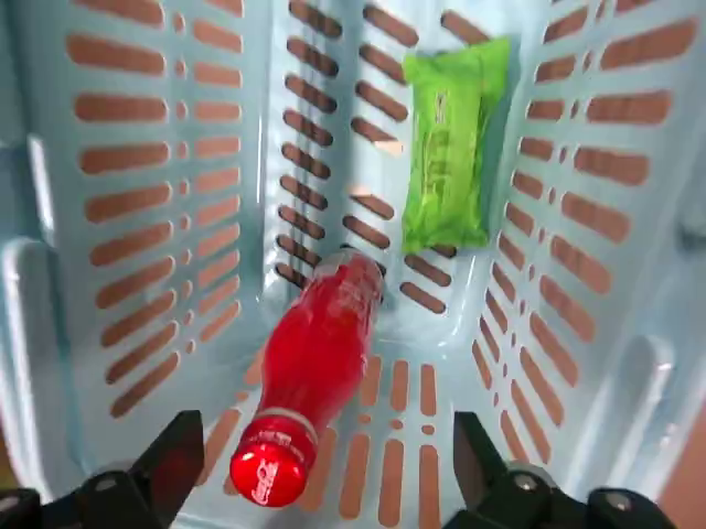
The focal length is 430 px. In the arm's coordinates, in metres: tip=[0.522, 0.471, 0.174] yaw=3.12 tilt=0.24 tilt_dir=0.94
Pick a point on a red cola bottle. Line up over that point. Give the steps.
Red cola bottle: pixel (317, 363)
Spot straight below the gripper: (331, 415)
Error right in the picture ≈ -0.009 m
Error up in the picture ≈ 0.009 m
Picture right, in the arm's axes = (cos(yaw), sin(yaw)) = (cos(3.12), sin(3.12)) = (-1.000, 0.022)
Picture up, in the arm's axes = (-sin(yaw), cos(yaw)) = (-0.022, -1.000)
Move = error right × picture right + error up × picture up = -0.009 × (-1.000, 0.022) + 0.009 × (-0.022, -1.000) = (0.009, -0.009) m
Target = tip + move = (0.522, 0.471) + (0.009, -0.009) = (0.531, 0.462) m
Length of the move = √(0.009² + (-0.009)²) = 0.013 m
Lined up to begin with (within 0.02 m)? 0.013 < 0.02, so yes
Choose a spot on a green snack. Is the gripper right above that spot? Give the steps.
Green snack: pixel (451, 142)
Spot straight below the gripper: (331, 415)
Error right in the picture ≈ 0.048 m
Error up in the picture ≈ 0.091 m
Picture right, in the arm's axes = (cos(yaw), sin(yaw)) = (cos(3.12), sin(3.12)) = (-1.000, 0.022)
Picture up, in the arm's axes = (-sin(yaw), cos(yaw)) = (-0.022, -1.000)
Move = error right × picture right + error up × picture up = 0.048 × (-1.000, 0.022) + 0.091 × (-0.022, -1.000) = (-0.050, -0.090) m
Target = tip + move = (0.522, 0.471) + (-0.050, -0.090) = (0.472, 0.381) m
Length of the move = √((-0.050)² + (-0.090)²) = 0.103 m
Lined up (within 0.02 m)? 0.103 ≥ 0.02, so no
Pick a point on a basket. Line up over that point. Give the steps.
Basket: pixel (132, 165)
Spot straight below the gripper: (331, 415)
Error right in the picture ≈ -0.093 m
Error up in the picture ≈ 0.086 m
Picture right, in the arm's axes = (cos(yaw), sin(yaw)) = (cos(3.12), sin(3.12)) = (-1.000, 0.022)
Picture up, in the arm's axes = (-sin(yaw), cos(yaw)) = (-0.022, -1.000)
Move = error right × picture right + error up × picture up = -0.093 × (-1.000, 0.022) + 0.086 × (-0.022, -1.000) = (0.091, -0.088) m
Target = tip + move = (0.522, 0.471) + (0.091, -0.088) = (0.613, 0.383) m
Length of the move = √(0.091² + (-0.088)²) = 0.127 m
Lined up to begin with (within 0.02 m)? 0.127 ≥ 0.02, so no
